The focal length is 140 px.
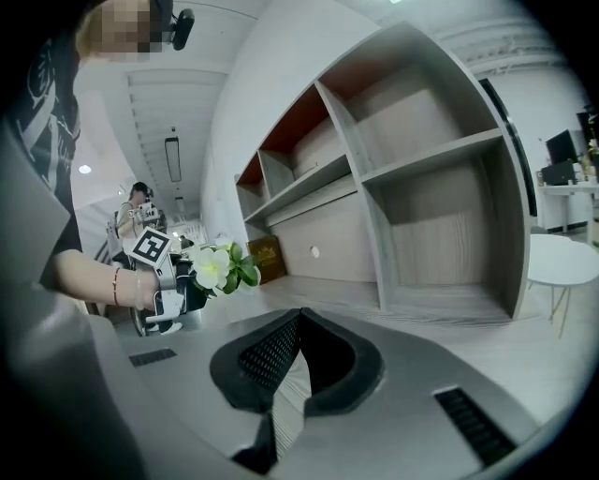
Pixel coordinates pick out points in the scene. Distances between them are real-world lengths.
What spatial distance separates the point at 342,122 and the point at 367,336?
0.410 meters

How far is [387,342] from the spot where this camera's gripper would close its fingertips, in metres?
0.186

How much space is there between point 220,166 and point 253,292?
1.478 m

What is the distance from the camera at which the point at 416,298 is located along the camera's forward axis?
9.83 inches

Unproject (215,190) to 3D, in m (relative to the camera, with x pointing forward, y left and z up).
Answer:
(1.715, 1.161, 0.672)

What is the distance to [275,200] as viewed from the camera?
0.458 meters

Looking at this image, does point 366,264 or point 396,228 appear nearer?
point 396,228

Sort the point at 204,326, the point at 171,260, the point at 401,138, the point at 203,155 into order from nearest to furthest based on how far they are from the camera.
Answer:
the point at 171,260 → the point at 401,138 → the point at 204,326 → the point at 203,155

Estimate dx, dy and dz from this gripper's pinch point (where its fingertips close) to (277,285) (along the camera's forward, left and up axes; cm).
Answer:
(50.7, 9.6, -15.2)

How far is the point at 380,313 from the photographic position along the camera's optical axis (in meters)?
0.254

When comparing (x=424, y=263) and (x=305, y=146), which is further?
(x=305, y=146)

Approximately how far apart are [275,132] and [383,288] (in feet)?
1.743

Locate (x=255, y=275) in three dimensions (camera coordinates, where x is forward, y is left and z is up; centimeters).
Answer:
(23.8, 7.8, -6.2)

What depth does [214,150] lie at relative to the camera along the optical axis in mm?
1462

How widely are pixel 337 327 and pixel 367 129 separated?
439 mm

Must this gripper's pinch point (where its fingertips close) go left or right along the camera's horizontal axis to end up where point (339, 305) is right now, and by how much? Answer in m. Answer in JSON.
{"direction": "right", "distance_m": 0.107}

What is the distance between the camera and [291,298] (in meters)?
0.449

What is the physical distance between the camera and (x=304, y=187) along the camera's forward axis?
39.8cm

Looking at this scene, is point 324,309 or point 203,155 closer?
point 324,309

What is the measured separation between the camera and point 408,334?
171mm

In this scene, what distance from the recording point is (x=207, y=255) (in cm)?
19.5

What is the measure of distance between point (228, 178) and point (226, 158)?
0.195 meters

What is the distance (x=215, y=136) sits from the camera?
137.4 centimetres

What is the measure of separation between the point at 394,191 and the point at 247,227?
0.654 metres

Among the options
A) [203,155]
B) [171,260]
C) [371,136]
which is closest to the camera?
[171,260]

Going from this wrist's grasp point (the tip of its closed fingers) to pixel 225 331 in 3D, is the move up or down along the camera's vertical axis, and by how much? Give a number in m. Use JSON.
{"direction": "down", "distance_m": 0.203}

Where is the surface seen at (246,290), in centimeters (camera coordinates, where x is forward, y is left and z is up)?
(24.0, 9.8, -9.2)
